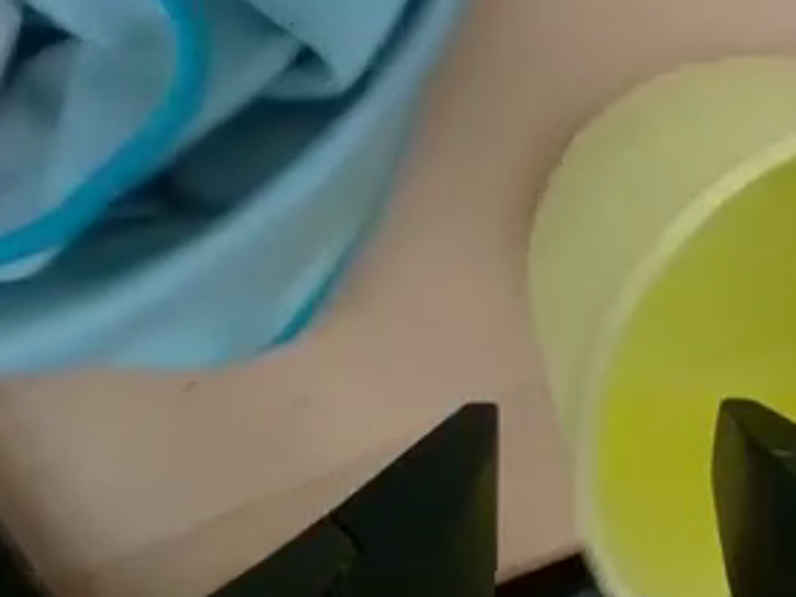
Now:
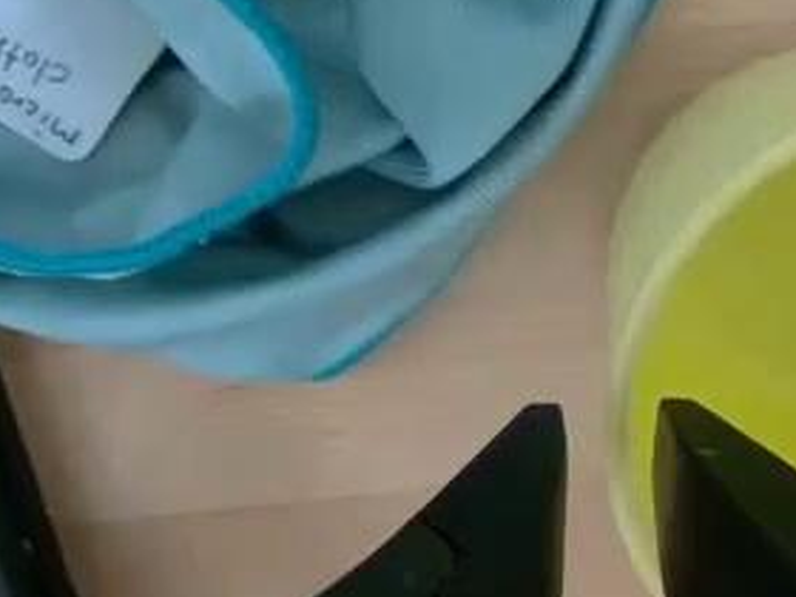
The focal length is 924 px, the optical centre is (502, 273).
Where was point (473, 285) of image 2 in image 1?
[407, 203]
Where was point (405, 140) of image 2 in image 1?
[298, 51]
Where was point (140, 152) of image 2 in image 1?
[18, 152]
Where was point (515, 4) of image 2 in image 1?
out of view
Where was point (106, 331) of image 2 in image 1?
[43, 342]
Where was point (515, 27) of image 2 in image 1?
out of view
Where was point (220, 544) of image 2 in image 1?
[226, 546]
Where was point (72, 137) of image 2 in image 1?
out of view
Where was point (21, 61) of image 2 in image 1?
out of view
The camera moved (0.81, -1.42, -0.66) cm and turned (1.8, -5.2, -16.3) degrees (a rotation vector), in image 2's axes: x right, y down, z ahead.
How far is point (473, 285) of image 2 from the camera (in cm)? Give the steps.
Match in image 1: (407, 203)
Lens distortion: small
Without the rotation = (407, 203) rotated by (-1.8, 5.2, 16.3) degrees = (509, 220)
Disparity in y = 220 - 285 = -65 px
Pixels from centre = 220 - 273 = -53 px
Depth = (focal length × move down - pixels from centre × move ahead) / disparity = (924 × (-1.42) - (-53) × (-0.66)) / (-65) = (-1312.08 - 34.98) / (-65) = -1347.06 / (-65) = 20.7 cm
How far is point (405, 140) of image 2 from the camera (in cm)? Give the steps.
Match in image 1: (298, 51)
Lens distortion: small
Without the rotation = (298, 51) rotated by (-1.8, 5.2, 16.3) degrees = (449, 48)
Disparity in y = 48 - 140 = -92 px
Pixels from centre = 48 - 273 = -225 px
Depth = (focal length × move down - pixels from centre × move ahead) / disparity = (924 × (-1.42) - (-225) × (-0.66)) / (-92) = (-1312.08 - 148.5) / (-92) = -1460.58 / (-92) = 15.9 cm
